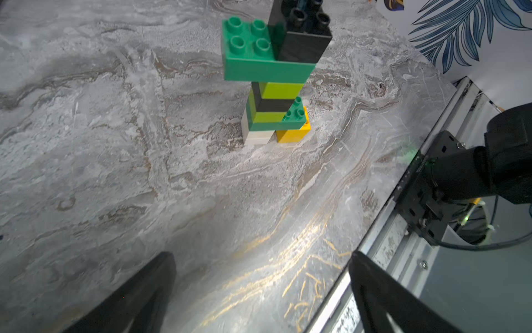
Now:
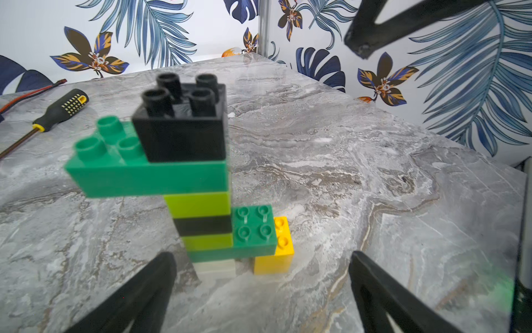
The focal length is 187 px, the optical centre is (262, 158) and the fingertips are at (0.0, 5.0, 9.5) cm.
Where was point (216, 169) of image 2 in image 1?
[308, 68]
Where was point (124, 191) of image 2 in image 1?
[250, 78]
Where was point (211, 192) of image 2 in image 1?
[295, 83]
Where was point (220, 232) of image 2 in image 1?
[280, 111]
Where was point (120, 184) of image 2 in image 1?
[251, 72]
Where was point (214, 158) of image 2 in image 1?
[311, 63]
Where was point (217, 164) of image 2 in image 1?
[310, 67]
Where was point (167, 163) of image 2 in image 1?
[284, 62]
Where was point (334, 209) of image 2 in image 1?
[330, 105]
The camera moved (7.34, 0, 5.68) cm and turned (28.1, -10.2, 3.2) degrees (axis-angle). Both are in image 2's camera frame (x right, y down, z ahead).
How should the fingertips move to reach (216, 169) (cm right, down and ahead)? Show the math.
Match in image 1: (308, 68)
Lens distortion: small
With the camera's turn undone = (308, 68) rotated by (-28.1, 10.2, -3.2) degrees = (336, 161)
Parallax in x = 336 − 216 = 120 px
Pixels from centre = 336 − 262 = 74 px
Depth = (focal length × move right − pixels from centre × move ahead) ÷ parallax = (187 × 7.34 − 74 × 5.68) ÷ 120 = (1372.58 − 420.32) ÷ 120 = 952.26 ÷ 120 = 7.9 cm
Right of the camera = (x − centre x) × depth ÷ focal length = (216 − 262) × 7.9 ÷ 187 = -1.9 cm
Down from the camera = (y − centre y) × depth ÷ focal length = (169 − 158) × 7.9 ÷ 187 = 0.5 cm
Offset = (right, down, depth) − fingertips = (-1.9, 0.5, 7.9) − (0.0, 5.0, 9.5) = (-1.9, -4.5, -1.6) cm
Would closing now pinch that exact spot? no
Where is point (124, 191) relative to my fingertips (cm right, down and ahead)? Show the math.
Match in image 1: (250, 78)
Lens distortion: small
With the camera's turn undone = (250, 78) rotated by (-28.1, 10.2, -3.2) degrees = (282, 174)
Parallax in x = 282 − 124 = 158 px
Pixels from centre = 282 − 262 = 20 px
Depth = (focal length × move right − pixels from centre × move ahead) ÷ parallax = (187 × 7.34 − 20 × 5.68) ÷ 158 = (1372.58 − 113.6) ÷ 158 = 1258.98 ÷ 158 = 8.0 cm
Right of the camera = (x − centre x) × depth ÷ focal length = (124 − 262) × 8.0 ÷ 187 = -5.9 cm
Down from the camera = (y − centre y) × depth ÷ focal length = (191 − 158) × 8.0 ÷ 187 = 1.4 cm
Offset = (right, down, depth) − fingertips = (-5.9, 1.4, 8.0) − (0.0, 5.0, 9.5) = (-5.9, -3.6, -1.5) cm
Would closing now pinch that exact spot? no
